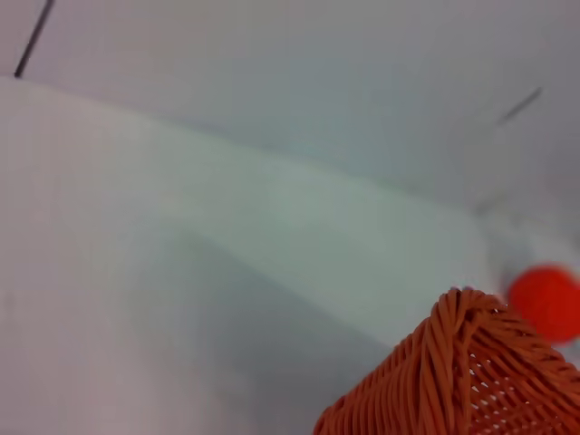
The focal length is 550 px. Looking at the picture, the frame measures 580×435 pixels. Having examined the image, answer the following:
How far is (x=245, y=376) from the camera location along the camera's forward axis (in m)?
0.33

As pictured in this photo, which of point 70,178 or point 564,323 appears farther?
point 564,323

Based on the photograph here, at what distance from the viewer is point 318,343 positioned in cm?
36.8

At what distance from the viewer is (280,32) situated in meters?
0.36

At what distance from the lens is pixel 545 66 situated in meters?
0.43

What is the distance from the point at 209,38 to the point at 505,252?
0.37 m

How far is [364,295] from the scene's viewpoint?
1.364 ft

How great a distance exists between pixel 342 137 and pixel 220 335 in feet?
0.66

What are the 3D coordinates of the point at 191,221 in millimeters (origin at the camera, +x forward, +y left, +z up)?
(371, 62, -1)

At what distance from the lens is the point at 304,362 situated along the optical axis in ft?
1.16

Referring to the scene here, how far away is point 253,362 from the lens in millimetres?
334

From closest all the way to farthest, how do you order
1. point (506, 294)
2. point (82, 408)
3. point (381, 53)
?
1. point (82, 408)
2. point (381, 53)
3. point (506, 294)

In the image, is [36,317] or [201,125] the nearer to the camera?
[36,317]

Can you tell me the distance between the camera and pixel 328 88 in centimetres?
40.7

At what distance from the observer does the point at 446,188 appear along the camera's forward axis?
53.7cm

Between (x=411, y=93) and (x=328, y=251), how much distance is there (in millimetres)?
137

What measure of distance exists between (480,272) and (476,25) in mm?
232

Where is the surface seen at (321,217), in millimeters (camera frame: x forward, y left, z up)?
(443, -30, 2)

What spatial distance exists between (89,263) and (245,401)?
0.12 meters

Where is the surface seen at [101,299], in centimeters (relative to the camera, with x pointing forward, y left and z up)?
(30.7, 10.1, -4.4)

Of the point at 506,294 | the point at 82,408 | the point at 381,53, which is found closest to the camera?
the point at 82,408

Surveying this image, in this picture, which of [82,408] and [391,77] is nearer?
[82,408]

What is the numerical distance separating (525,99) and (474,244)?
0.15m
